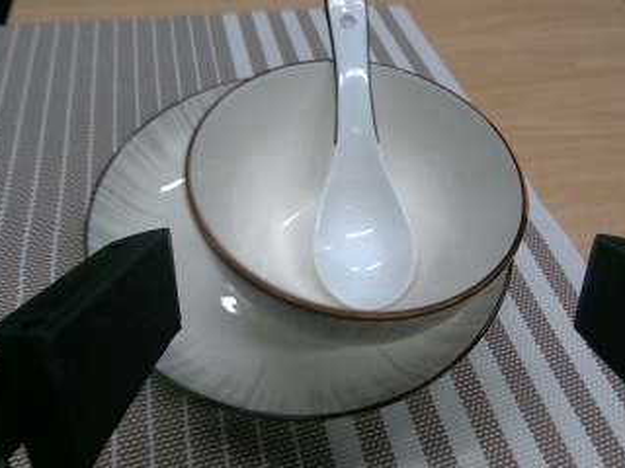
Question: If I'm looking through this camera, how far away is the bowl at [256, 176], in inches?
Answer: 6.9 in

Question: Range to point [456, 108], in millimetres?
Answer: 165 mm

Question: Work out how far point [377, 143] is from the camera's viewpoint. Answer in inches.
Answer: 6.8 in

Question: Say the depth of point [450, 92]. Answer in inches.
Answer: 6.6 in

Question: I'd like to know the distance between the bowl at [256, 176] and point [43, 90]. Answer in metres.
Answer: 0.185 m

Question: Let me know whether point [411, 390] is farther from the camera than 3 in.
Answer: Yes

